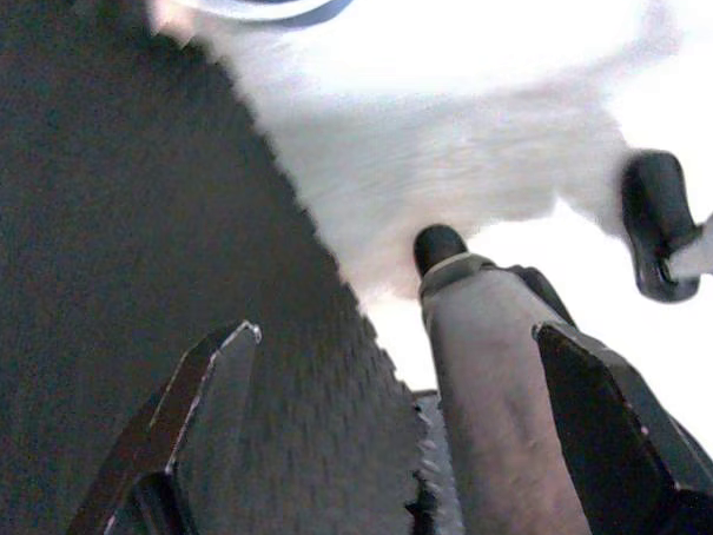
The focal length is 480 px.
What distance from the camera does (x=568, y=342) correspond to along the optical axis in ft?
0.319

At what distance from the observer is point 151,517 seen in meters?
0.068

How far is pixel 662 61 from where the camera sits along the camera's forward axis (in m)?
0.585

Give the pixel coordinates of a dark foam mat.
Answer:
(136, 276)

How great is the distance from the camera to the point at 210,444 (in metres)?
0.081

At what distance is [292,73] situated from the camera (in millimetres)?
614

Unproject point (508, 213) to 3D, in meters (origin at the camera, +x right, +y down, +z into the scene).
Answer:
(0.203, -0.072, 0.637)

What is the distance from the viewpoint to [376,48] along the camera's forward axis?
604 mm

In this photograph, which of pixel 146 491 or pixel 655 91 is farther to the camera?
pixel 655 91

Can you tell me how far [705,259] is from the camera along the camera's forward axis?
0.476m

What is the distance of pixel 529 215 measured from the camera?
25.00 inches

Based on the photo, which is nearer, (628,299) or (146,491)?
(146,491)

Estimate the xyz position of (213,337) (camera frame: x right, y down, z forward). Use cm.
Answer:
(-2.8, 1.4, 9.5)

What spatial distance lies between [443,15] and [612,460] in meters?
0.612

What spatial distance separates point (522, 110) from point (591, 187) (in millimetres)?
136

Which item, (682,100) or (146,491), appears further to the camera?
(682,100)

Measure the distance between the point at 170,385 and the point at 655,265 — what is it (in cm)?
63.2

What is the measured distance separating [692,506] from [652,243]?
1.997 ft
